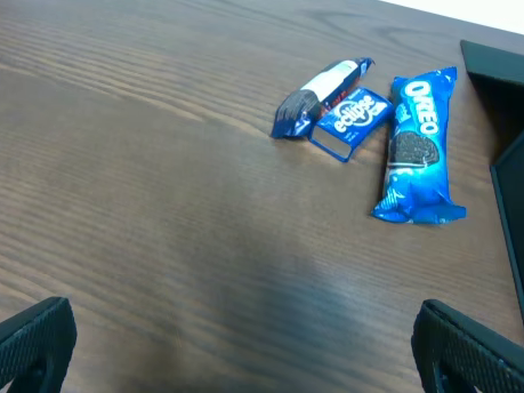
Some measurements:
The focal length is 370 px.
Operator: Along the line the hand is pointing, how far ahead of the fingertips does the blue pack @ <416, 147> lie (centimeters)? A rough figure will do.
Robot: About 18 cm.
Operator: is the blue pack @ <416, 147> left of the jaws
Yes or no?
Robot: no
